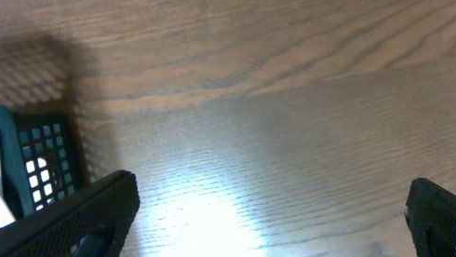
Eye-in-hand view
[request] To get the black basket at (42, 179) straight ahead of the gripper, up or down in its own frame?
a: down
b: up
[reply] a
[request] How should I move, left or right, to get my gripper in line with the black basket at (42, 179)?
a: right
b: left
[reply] b
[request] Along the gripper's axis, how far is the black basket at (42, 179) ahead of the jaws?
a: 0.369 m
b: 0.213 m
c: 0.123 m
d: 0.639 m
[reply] c
